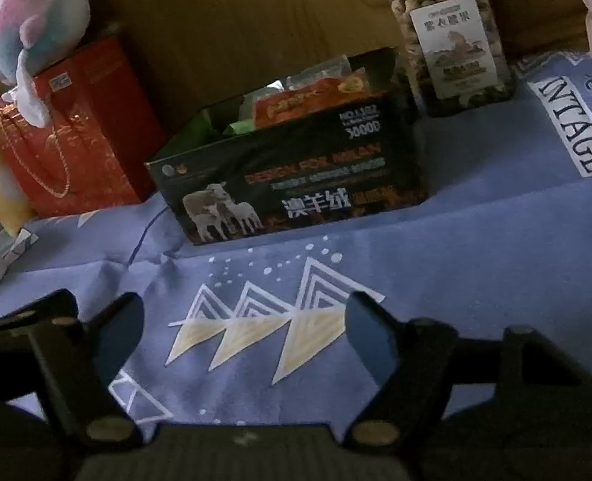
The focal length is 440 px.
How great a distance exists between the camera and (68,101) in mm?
440

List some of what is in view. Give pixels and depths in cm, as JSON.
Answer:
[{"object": "red gift bag", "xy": [74, 133], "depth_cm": 46.7}, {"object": "black open-top box", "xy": [291, 181], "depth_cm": 31.3}]

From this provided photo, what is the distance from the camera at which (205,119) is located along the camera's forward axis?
1.378 feet

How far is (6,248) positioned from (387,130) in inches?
21.86

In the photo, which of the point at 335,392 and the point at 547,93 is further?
the point at 547,93

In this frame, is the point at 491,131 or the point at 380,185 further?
the point at 491,131

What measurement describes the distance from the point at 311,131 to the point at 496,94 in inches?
8.20

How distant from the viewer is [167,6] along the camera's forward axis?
47.1 centimetres

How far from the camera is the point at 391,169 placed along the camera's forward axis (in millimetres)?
288

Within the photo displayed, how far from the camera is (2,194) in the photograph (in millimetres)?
558

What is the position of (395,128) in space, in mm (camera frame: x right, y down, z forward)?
(64, -69, 273)

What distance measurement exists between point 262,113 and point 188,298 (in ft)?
0.498

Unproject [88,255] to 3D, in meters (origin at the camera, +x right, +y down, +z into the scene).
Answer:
(-0.213, 0.019, 0.430)

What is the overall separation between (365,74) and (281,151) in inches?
3.64

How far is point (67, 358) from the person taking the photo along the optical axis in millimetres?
73

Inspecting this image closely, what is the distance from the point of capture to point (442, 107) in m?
0.393

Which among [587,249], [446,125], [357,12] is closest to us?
[587,249]

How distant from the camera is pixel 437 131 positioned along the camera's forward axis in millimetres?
371
